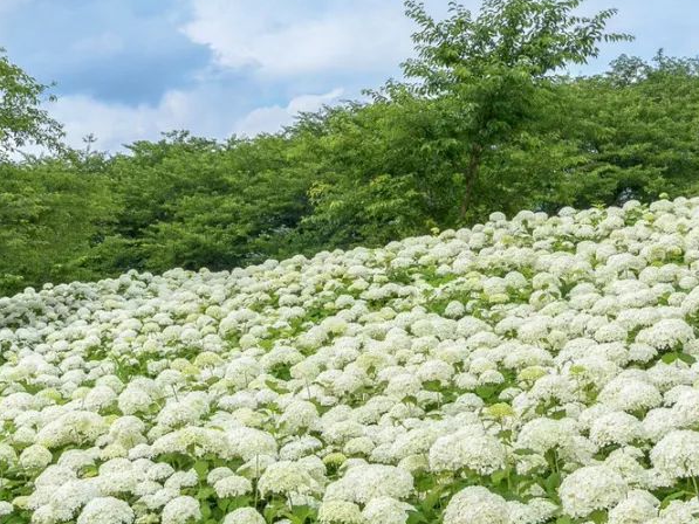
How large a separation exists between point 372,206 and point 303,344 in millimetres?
8045

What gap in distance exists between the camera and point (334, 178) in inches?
858

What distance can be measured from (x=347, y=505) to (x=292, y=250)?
820 inches

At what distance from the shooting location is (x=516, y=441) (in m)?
5.96

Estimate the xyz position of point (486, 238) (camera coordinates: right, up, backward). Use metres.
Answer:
(2.47, 0.44, -15.54)

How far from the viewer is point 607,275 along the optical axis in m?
11.5

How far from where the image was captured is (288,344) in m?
10.6

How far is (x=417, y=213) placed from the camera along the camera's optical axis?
1958 centimetres

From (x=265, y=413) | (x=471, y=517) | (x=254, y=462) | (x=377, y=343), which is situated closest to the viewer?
(x=471, y=517)

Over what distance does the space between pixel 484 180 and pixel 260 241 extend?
9075mm

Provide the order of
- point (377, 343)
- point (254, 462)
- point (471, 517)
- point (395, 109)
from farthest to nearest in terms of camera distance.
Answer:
point (395, 109) → point (377, 343) → point (254, 462) → point (471, 517)

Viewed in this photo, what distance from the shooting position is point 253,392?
8.68 metres

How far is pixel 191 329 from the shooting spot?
12136 mm

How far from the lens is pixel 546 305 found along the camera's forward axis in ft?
33.2

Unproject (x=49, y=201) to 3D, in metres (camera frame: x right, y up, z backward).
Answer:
(-6.63, 1.33, -18.51)

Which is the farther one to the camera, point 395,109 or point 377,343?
point 395,109

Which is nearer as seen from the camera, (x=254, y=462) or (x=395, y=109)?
(x=254, y=462)

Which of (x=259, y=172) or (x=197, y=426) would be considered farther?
(x=259, y=172)

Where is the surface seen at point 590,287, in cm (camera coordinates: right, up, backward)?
(298, -31, -1070)

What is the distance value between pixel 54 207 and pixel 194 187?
43.9ft

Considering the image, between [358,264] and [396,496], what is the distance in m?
9.43

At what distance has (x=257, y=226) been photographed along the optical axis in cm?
2756

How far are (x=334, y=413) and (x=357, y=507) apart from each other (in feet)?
7.25
